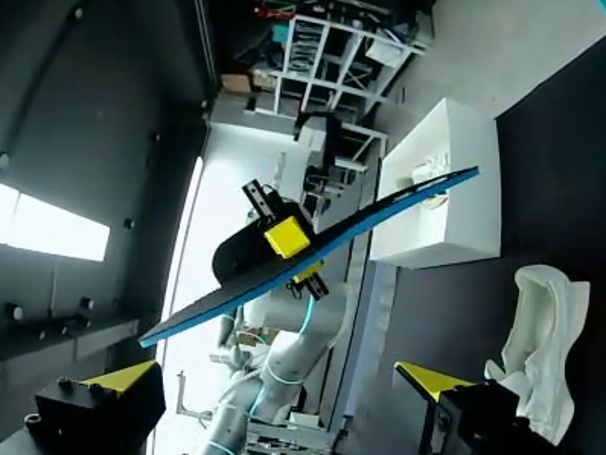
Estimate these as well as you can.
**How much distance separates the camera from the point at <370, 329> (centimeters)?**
111.9 cm

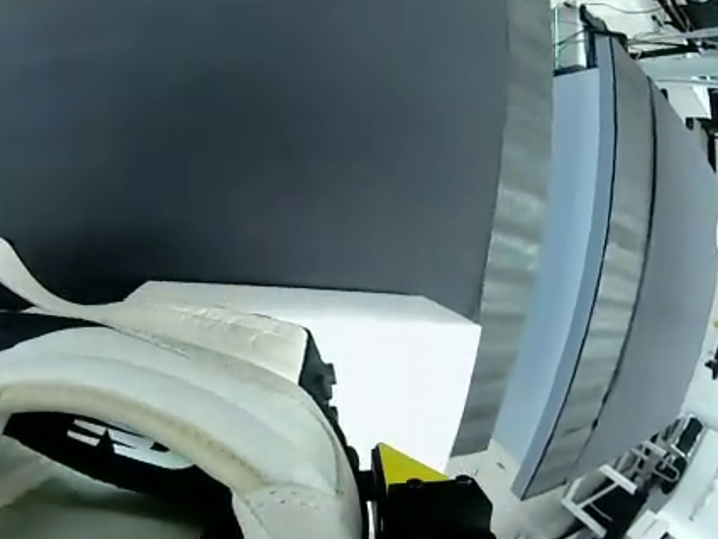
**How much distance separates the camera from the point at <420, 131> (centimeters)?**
47.4 cm

